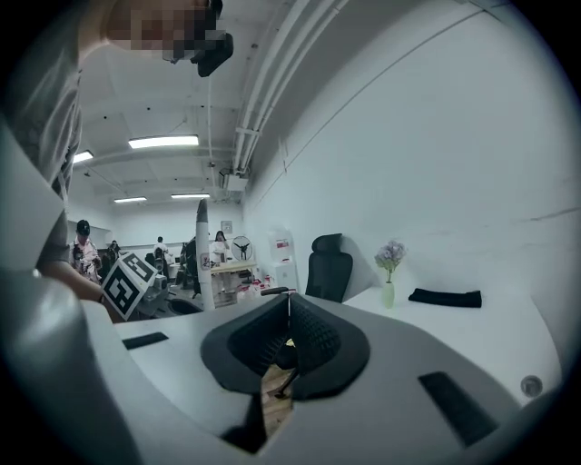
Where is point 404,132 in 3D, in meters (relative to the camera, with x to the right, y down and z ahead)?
(0.636, -0.550, 0.548)

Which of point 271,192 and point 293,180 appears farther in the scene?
point 271,192

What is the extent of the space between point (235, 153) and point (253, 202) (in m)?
1.438

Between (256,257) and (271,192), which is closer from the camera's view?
(271,192)

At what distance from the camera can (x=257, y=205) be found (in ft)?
10.807

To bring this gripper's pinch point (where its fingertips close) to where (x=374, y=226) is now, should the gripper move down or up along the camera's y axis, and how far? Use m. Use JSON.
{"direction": "up", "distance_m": 0.072}

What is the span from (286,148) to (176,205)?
494.8 centimetres

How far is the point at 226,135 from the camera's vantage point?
2.592 meters

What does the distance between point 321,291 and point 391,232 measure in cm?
68.0

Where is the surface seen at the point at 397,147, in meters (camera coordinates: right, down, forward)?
(0.608, -0.473, 0.610)

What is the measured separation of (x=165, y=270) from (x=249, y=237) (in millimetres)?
3287

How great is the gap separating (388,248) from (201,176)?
16.158ft

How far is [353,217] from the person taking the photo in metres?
0.959

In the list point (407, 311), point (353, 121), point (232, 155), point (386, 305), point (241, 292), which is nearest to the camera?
point (407, 311)

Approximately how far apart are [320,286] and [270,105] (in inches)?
80.28

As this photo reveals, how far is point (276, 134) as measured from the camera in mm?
2090

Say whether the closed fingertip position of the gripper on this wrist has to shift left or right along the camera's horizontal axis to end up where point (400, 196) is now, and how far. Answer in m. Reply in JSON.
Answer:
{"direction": "right", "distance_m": 0.618}

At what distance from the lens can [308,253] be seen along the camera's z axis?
1530 mm

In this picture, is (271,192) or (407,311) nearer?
(407,311)

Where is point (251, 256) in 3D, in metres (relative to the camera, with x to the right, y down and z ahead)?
(-1.221, 0.812, 4.003)

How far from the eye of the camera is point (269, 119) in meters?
2.349

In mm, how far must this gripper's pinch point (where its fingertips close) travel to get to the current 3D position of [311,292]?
1176

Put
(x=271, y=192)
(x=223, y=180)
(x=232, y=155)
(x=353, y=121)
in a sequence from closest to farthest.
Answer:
(x=353, y=121) < (x=271, y=192) < (x=232, y=155) < (x=223, y=180)

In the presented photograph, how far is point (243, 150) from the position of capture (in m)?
2.246

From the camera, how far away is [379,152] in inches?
28.09

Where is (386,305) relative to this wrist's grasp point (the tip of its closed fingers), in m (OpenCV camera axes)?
(0.455, 0.308, 0.423)

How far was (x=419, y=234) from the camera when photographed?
56.6 cm
